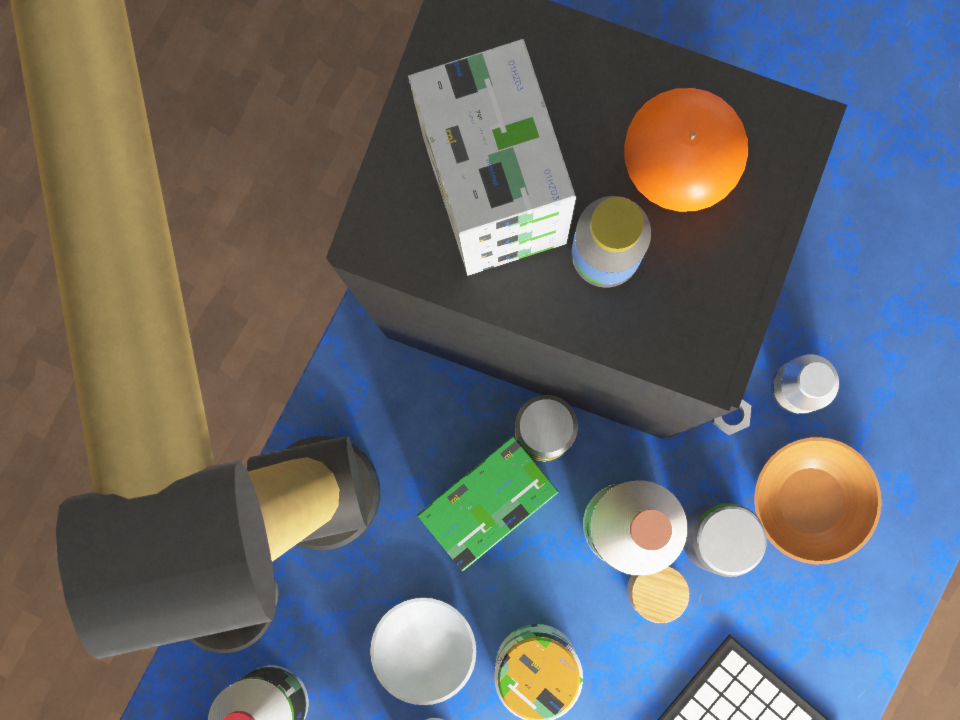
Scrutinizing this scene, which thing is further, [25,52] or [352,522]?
[352,522]

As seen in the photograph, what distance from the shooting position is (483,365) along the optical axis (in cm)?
143.6

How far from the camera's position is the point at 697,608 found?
1510 mm

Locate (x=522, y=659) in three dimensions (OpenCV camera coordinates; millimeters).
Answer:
(36, 251, 1389)

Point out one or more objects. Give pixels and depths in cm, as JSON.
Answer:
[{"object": "bowl", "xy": [818, 500], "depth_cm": 151.2}, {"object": "box", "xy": [487, 503], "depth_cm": 135.5}]

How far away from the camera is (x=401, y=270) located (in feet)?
3.495

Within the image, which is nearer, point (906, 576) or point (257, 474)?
point (257, 474)

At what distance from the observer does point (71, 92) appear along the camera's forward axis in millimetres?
849

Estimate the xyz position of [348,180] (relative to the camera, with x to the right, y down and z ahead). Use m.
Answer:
(-0.189, -0.257, 2.375)

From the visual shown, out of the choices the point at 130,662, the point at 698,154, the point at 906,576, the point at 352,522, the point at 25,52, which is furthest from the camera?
the point at 130,662

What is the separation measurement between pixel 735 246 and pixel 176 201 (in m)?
1.454

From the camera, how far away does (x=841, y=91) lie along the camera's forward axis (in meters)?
1.548

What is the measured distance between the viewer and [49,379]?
2360mm

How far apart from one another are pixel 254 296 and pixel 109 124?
1.524m

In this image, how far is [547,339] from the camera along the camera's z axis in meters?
1.060

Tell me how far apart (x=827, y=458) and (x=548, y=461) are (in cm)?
25.4

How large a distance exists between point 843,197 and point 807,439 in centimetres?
23.3

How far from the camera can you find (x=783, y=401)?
1.486 m
